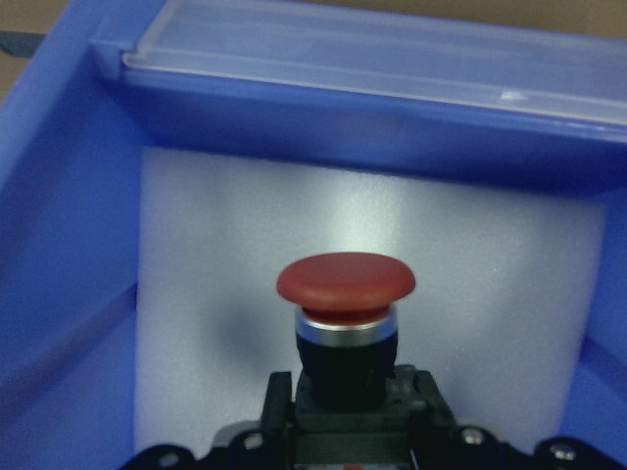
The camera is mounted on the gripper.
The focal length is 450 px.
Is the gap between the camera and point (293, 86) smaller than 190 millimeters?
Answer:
yes
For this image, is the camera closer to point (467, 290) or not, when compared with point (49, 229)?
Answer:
no
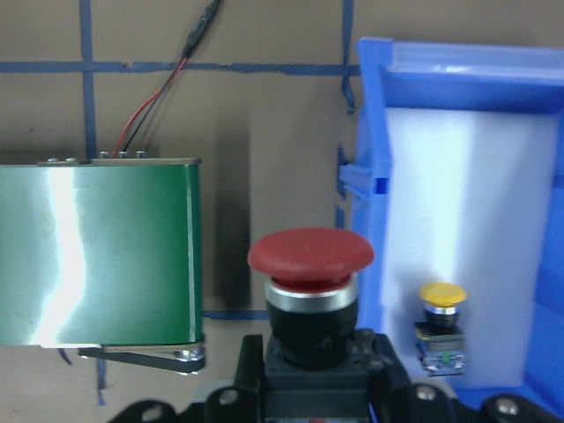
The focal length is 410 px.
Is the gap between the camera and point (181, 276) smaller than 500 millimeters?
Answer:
yes
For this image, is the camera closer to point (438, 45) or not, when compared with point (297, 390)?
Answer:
no
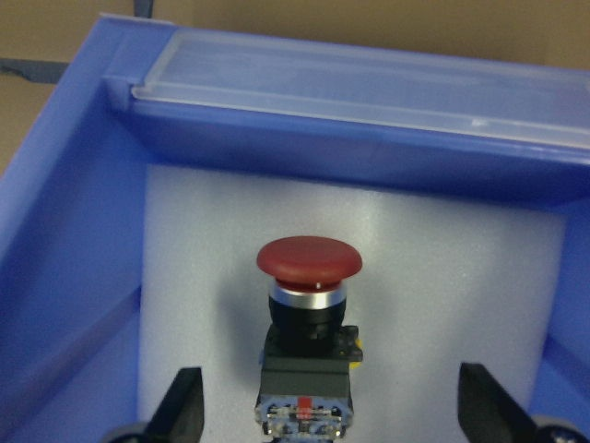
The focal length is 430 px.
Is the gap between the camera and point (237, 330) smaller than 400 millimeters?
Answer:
yes
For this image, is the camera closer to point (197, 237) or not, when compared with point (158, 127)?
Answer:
no
